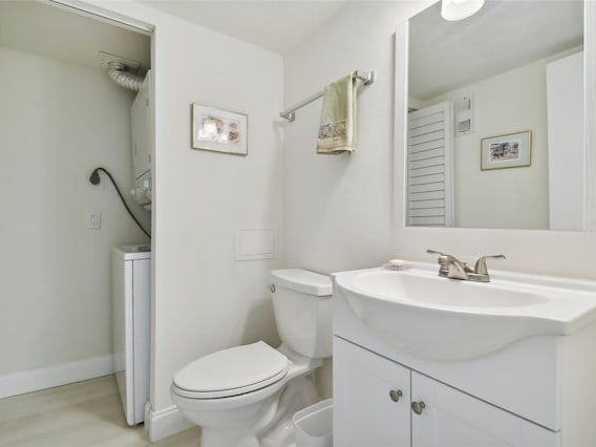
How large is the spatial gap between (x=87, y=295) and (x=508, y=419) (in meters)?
2.43

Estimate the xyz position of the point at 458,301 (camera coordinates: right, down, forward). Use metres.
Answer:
(0.48, 0.24, 0.96)

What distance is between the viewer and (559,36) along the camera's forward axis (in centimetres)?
90

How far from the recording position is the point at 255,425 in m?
1.37

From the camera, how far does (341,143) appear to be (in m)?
1.42

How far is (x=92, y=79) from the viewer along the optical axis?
2.19 m

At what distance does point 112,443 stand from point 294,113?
1.98 meters

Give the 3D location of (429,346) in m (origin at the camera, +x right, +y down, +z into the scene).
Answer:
(0.30, 0.28, 0.72)

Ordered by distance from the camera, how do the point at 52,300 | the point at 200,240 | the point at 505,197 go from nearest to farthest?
the point at 505,197, the point at 200,240, the point at 52,300

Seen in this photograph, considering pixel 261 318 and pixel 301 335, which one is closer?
pixel 301 335

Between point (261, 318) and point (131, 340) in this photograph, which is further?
point (261, 318)

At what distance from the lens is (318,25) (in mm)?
1723

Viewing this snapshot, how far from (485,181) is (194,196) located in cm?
135

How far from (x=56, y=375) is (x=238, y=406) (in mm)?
1631

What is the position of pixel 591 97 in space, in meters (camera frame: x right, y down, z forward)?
(0.77, -0.33, 0.83)

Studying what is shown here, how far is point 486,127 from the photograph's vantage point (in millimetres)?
1068

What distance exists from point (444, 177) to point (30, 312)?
2.53 metres

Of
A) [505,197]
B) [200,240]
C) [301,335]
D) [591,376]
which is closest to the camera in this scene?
[591,376]

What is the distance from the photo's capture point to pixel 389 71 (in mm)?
1356

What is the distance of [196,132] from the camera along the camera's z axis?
1682mm

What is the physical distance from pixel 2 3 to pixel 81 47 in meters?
0.41

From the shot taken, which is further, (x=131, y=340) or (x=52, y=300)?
(x=52, y=300)

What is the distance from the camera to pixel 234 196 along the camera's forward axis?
1.84 meters
